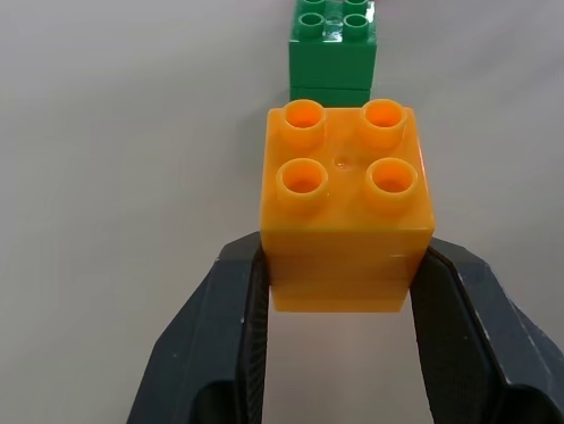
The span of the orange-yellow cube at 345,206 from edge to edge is 32 millimetres.
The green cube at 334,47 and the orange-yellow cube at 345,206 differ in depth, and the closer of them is the orange-yellow cube.
